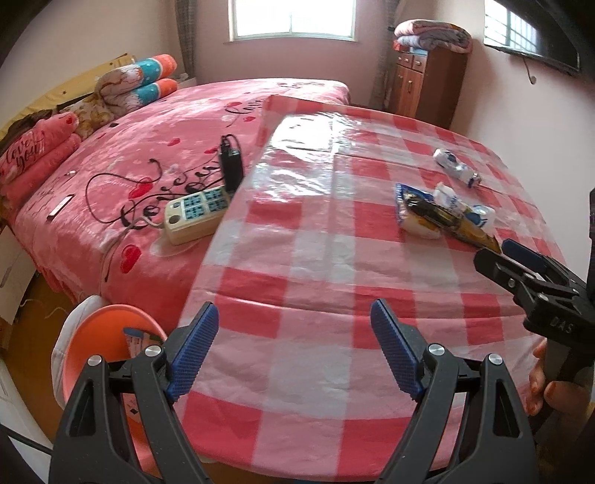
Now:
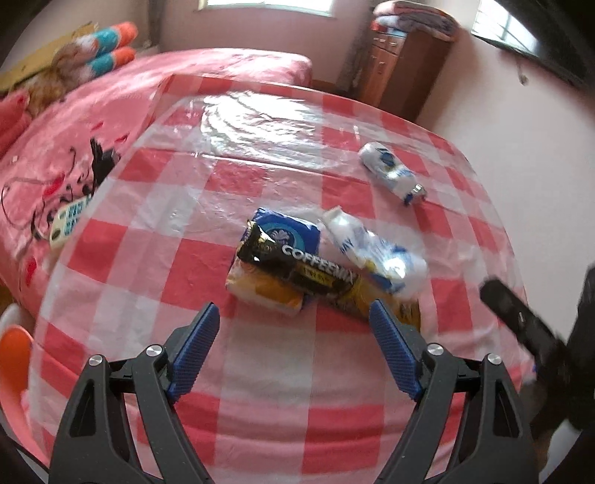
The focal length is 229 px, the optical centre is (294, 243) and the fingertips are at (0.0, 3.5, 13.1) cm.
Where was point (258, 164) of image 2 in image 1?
[378, 161]
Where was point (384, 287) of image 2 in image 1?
[477, 222]
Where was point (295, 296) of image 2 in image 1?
[436, 227]
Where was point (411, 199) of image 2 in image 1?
[473, 182]
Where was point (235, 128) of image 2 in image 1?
[349, 138]
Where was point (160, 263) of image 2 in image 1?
[344, 214]
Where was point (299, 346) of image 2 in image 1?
[444, 257]
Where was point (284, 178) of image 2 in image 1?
[398, 170]
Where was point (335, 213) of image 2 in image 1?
[443, 184]
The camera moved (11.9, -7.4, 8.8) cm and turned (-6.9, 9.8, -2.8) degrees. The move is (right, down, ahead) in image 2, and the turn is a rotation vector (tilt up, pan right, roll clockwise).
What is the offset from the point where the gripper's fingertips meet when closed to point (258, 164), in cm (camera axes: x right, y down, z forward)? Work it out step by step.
In image 1: (378, 161)
Lens distortion: too large to triangulate
Estimated depth: about 23.0 cm
Right of the camera: about -3.8 cm
Down from the camera: about -8.3 cm
From the fingertips = (right, down, depth) - fingertips = (-3.8, -8.3, 23.0) - (0.0, 3.5, 13.1) = (-3.8, -11.8, 9.9) cm
Would the fingertips close on that exact spot? no
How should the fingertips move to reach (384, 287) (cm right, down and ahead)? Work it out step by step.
In image 1: (477, 222)
Lens distortion: too large to triangulate
Estimated depth: about 15.3 cm
Right of the camera: about 6.5 cm
Down from the camera: about 3.2 cm
From the fingertips = (right, down, depth) - fingertips = (6.5, 3.2, 15.3) - (0.0, 3.5, 13.1) = (6.5, -0.3, 2.2) cm
Would the fingertips close on that exact spot? no
